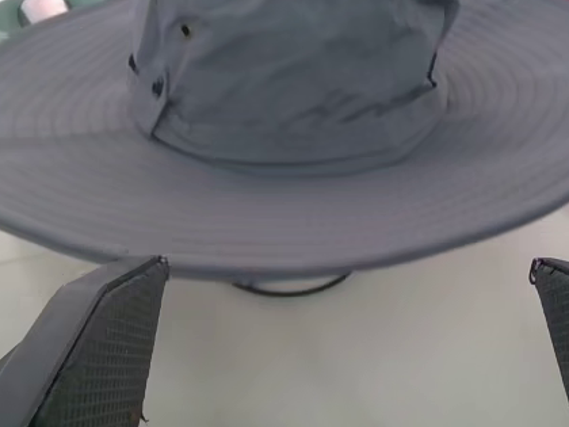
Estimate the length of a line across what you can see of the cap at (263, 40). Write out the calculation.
Actual span ≈ 14.0 cm
Edges: (133, 40), (443, 40)
Span in the image = 443 - 133 = 310 px
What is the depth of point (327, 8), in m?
0.214
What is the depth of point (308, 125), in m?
0.229
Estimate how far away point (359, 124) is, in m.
0.232
